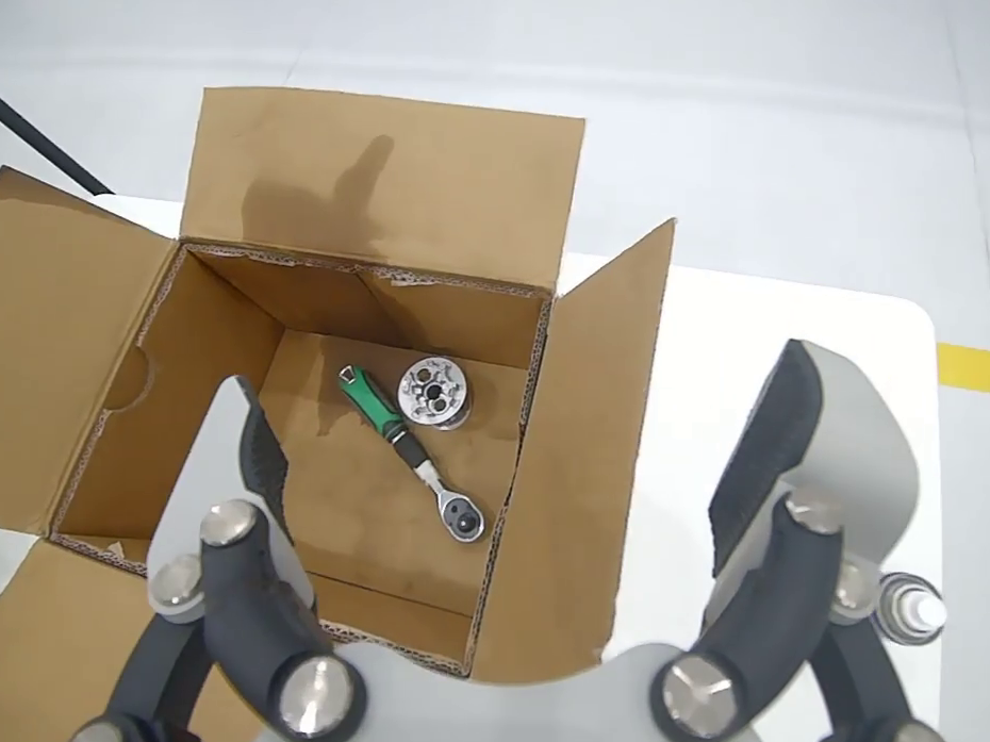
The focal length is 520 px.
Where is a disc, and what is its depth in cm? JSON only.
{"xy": [434, 392], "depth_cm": 43.0}
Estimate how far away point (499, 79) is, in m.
1.52
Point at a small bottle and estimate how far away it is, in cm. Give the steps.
Pixel: (906, 608)
Opposite edges: (905, 645), (916, 575)
Apparent span = √((916 - 905)² + (645 - 575)²) = 71 px
Real span ≈ 4.5 cm
Depth = focal length × real span / apparent span = 520 × 4.5 / 71 = 33.0 cm
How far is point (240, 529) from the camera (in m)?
0.08
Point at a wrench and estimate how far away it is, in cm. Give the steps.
Pixel: (407, 450)
Opposite edges: (340, 371), (479, 538)
Apparent span = √((479 - 340)² + (538 - 371)²) = 217 px
Real span ≈ 20.0 cm
Depth = focal length × real span / apparent span = 520 × 20.0 / 217 = 47.9 cm
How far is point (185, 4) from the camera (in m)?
1.79
